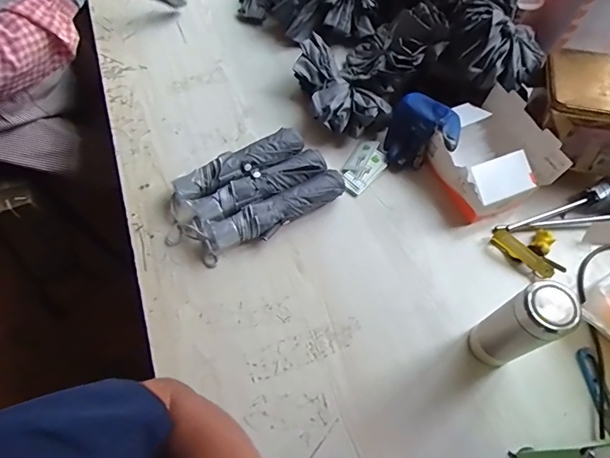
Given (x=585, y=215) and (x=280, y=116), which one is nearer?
(x=585, y=215)

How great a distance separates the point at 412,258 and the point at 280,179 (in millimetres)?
259

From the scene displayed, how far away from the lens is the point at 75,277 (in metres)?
1.83

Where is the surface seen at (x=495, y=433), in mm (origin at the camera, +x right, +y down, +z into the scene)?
(256, 275, 573)

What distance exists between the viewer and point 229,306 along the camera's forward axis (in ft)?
2.19

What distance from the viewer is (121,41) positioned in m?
0.98

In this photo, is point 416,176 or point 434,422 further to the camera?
point 416,176

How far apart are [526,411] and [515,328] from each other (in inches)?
5.82

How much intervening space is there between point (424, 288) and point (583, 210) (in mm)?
320

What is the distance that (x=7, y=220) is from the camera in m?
1.72

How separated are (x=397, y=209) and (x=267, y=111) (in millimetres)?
340

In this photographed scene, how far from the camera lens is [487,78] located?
30.28 inches

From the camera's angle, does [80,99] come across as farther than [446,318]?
Yes

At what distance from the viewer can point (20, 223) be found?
5.691ft

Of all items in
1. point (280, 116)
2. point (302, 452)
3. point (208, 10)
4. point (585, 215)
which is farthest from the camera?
point (208, 10)

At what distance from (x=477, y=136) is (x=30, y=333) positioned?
1929 mm

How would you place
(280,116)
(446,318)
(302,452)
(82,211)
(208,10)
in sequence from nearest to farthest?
(302,452) → (446,318) → (280,116) → (208,10) → (82,211)

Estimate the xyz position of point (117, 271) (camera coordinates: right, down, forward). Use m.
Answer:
(-0.810, 0.185, 1.832)

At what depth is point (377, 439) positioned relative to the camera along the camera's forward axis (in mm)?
576

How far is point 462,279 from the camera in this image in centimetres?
68.6

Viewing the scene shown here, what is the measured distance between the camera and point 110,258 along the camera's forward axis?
71.50 inches

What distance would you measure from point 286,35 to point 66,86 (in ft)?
1.82

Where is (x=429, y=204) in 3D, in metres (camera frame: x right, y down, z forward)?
(0.221, -0.044, 0.758)
